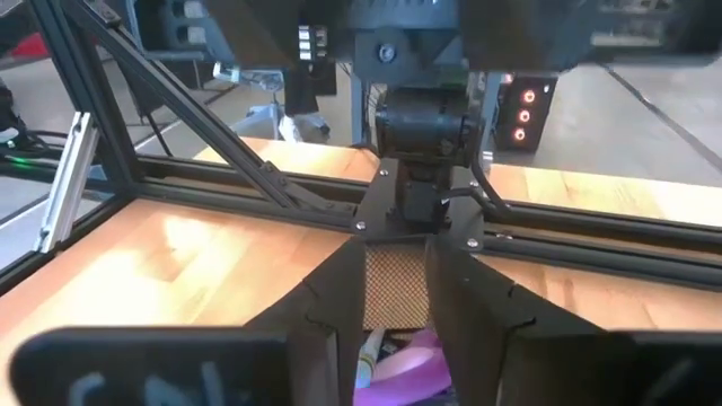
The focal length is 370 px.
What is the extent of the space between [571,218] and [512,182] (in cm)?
10.3

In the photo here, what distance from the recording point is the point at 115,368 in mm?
35

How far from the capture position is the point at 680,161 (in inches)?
83.00

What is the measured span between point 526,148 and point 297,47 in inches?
91.06

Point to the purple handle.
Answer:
(408, 367)

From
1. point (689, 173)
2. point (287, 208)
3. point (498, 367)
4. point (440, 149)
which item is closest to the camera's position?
point (498, 367)

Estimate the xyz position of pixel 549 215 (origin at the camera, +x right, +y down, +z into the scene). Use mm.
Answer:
(193, 16, 369)

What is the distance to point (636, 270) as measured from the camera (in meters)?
0.324

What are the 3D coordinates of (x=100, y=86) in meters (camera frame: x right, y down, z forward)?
(-0.275, -0.122, 0.385)

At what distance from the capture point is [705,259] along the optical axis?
32.1 centimetres

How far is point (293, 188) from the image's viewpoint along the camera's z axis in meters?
0.395

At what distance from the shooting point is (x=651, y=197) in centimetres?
42.1

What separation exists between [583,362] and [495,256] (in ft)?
1.074

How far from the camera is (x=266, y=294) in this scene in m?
0.319

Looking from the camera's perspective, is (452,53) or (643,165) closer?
(452,53)

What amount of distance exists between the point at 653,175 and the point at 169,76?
2438mm

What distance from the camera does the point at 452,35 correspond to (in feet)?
0.405

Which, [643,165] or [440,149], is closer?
[440,149]
